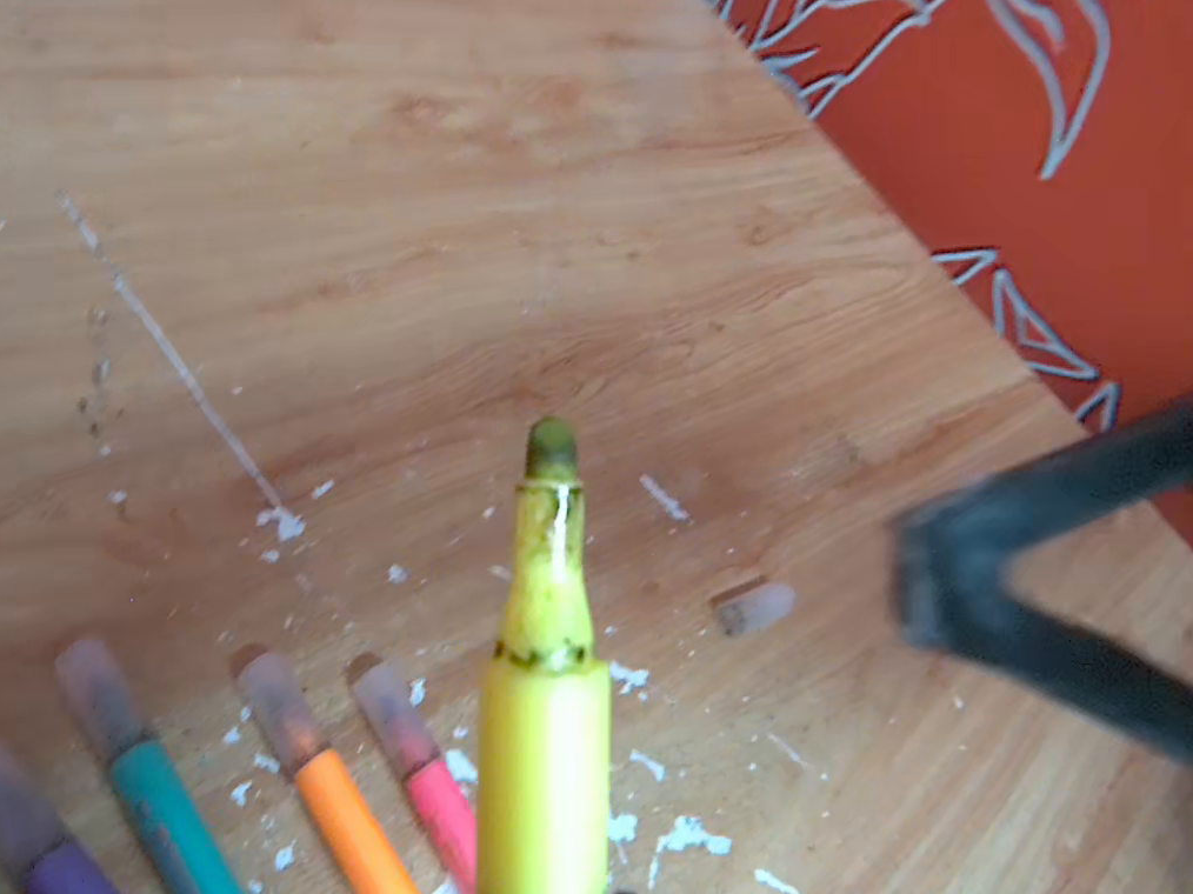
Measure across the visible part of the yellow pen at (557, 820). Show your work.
Actual span ≈ 1.4 cm
Edge pixels: (478, 819), (606, 822)
Span in pixels = √((606 − 478)² + (822 − 819)²) = 128 px
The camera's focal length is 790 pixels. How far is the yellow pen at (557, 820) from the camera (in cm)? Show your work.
Distance from the camera = focal length × actual span ÷ span in pixels = 790 × 1.4 ÷ 128 = 8.6 cm
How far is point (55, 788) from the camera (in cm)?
23.0
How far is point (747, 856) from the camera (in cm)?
29.8
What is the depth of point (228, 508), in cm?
29.3
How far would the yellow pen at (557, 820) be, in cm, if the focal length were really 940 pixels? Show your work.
Distance from the camera = focal length × actual span ÷ span in pixels = 940 × 1.4 ÷ 128 = 10.3 cm
